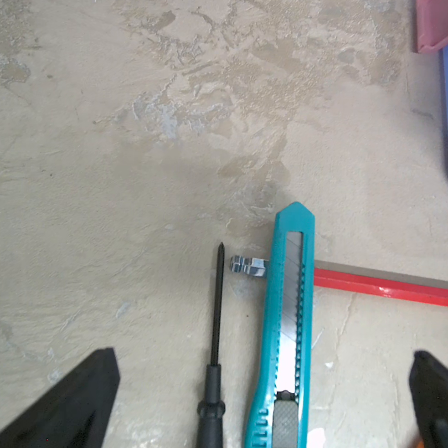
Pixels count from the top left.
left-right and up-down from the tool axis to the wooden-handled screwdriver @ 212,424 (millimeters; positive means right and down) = (-24, 88)
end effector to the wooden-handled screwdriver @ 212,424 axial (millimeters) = 33
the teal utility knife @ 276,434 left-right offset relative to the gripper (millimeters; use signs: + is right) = 10
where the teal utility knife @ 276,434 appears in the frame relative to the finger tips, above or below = below
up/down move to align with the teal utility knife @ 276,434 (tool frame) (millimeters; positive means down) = 91
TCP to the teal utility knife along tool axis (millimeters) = 30
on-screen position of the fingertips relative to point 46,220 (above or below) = below
